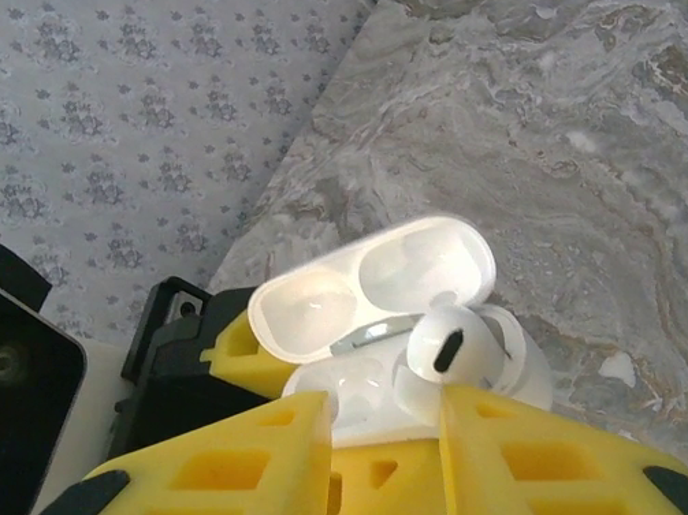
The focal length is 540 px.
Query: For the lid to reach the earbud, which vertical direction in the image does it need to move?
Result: down
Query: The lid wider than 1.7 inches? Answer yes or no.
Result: no
